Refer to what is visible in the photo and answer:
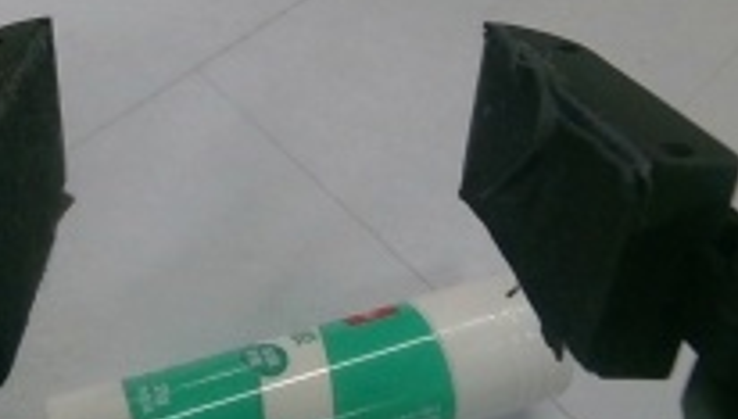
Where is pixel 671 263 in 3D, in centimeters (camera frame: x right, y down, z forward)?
(3.1, 0.5, 8.9)

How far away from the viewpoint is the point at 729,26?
249mm

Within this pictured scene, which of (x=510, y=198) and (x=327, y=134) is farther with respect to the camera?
(x=327, y=134)

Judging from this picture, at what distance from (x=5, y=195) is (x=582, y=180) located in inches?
2.54

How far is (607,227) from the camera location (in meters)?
0.09

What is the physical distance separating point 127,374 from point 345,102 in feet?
0.29

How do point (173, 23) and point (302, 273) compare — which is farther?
point (173, 23)

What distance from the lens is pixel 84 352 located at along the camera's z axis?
0.514ft

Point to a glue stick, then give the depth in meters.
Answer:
(309,399), 0.139 meters

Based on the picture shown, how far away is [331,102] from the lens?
204 mm

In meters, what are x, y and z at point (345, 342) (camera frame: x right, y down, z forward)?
(-0.005, 0.024, 0.146)

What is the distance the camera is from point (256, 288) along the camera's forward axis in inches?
6.82

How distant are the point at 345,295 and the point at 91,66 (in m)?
0.09

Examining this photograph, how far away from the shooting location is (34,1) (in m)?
0.20

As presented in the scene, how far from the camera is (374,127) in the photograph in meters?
0.20

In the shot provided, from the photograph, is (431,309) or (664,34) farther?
(664,34)

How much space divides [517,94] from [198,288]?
9.2 cm

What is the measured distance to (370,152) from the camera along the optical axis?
0.20m
